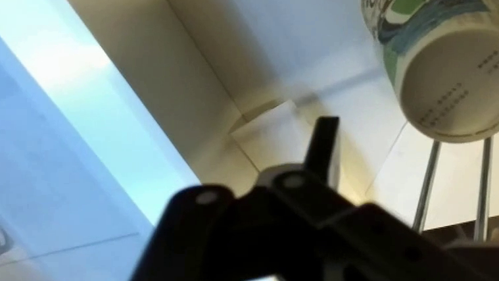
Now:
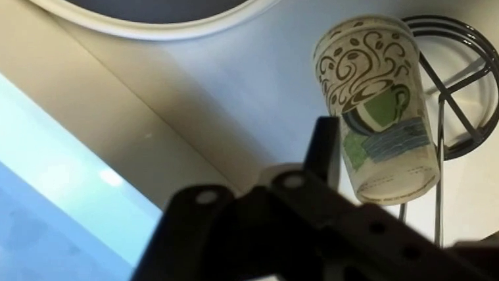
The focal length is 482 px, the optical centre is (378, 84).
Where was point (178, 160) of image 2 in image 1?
[163, 42]
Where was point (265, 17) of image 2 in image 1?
out of view
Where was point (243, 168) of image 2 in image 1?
[236, 71]
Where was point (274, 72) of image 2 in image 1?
out of view
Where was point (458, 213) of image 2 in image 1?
[467, 185]
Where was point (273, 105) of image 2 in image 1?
[289, 6]
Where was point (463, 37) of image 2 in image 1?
out of view
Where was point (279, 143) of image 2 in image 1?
[284, 53]
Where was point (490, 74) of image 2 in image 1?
out of view
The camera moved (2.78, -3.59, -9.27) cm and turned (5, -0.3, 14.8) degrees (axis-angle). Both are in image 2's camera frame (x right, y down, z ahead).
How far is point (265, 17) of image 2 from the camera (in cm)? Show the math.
Same point in image 1: out of view, so can't triangulate
Depth by eye ≈ 51.5 cm
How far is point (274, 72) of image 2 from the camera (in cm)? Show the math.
Same point in image 1: out of view, so can't triangulate
Depth by eye ≈ 54.3 cm
